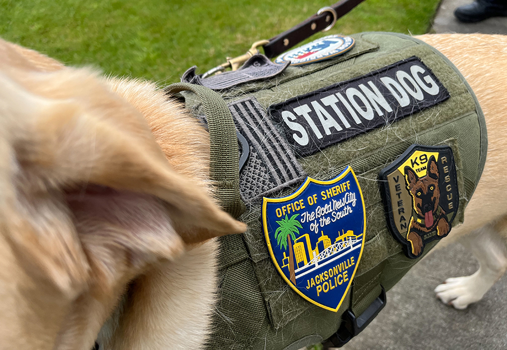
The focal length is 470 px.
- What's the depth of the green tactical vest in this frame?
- Around 304 mm.
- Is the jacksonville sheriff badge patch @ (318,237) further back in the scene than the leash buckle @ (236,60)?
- No.
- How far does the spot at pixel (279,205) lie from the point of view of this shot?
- Around 299 mm.
